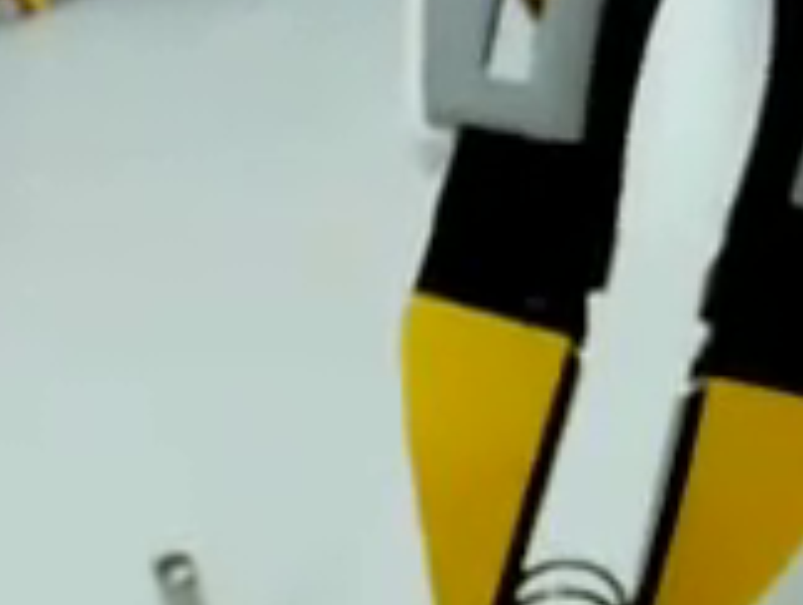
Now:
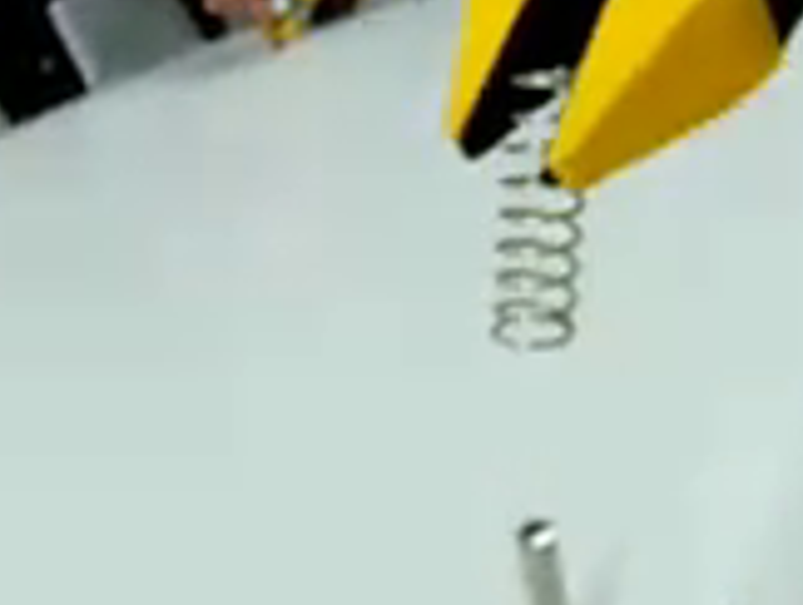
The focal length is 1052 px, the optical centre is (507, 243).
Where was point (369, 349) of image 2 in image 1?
[69, 338]
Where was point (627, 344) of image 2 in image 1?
[325, 350]
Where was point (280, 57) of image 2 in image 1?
[35, 22]
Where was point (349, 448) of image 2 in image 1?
[32, 448]
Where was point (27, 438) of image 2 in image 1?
out of view
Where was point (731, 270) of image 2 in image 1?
hidden
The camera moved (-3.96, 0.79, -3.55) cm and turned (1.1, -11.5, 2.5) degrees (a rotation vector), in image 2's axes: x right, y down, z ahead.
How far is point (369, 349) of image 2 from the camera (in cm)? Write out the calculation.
Same point in image 1: (69, 338)
Lens distortion: too large to triangulate
Depth ≈ 55.7 cm
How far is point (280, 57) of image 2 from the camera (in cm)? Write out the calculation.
Same point in image 1: (35, 22)
Lens distortion: too large to triangulate
Depth ≈ 136.6 cm
